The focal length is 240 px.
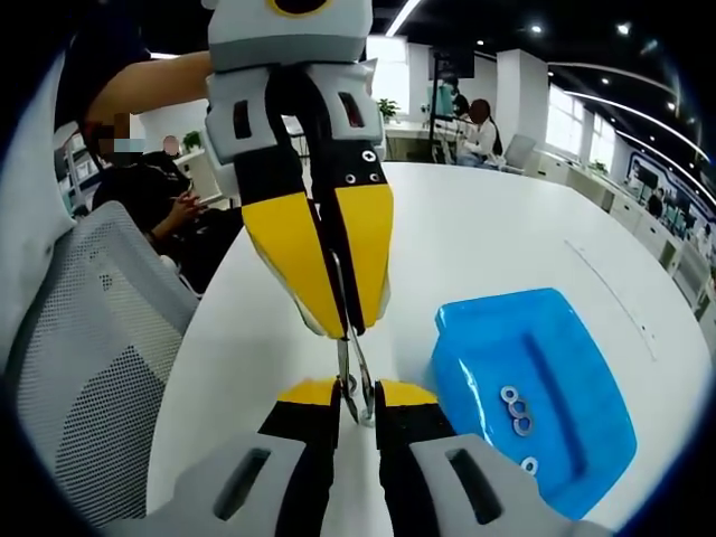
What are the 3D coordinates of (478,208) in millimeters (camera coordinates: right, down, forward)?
(221, -121, 391)

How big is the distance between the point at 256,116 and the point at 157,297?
222 millimetres

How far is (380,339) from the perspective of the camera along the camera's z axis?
0.186 meters

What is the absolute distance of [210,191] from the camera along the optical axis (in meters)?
2.686

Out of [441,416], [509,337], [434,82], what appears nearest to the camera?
[441,416]

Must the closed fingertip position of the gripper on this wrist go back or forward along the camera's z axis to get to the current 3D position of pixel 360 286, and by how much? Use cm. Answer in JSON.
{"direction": "back", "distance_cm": 5.3}

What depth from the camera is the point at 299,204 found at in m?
0.069

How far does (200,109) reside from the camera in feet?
8.040

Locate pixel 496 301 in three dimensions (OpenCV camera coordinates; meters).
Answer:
(0.095, 0.019, 0.144)

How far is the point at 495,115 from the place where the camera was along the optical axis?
3.052 meters

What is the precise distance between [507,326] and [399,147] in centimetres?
233.2

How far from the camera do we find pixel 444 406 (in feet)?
0.448

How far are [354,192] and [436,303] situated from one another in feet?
0.553

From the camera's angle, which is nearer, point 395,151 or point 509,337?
point 509,337

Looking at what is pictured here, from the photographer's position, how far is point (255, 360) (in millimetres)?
168

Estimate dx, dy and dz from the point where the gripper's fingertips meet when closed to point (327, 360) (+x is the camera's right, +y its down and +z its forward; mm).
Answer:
(-29, 5, 46)

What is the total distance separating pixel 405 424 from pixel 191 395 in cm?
17.2

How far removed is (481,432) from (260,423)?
13.8cm

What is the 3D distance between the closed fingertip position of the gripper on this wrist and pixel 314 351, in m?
0.066

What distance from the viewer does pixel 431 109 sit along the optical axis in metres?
1.451

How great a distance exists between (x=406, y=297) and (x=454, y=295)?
0.050m

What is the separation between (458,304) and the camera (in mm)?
142

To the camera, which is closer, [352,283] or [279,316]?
[352,283]

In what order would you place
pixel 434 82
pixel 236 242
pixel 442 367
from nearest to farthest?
pixel 442 367 < pixel 236 242 < pixel 434 82

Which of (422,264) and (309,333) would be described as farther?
(422,264)

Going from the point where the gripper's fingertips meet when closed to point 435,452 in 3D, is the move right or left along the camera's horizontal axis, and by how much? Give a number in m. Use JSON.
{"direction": "right", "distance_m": 0.017}

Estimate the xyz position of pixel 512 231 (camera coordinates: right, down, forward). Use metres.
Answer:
(0.255, -0.071, 0.330)
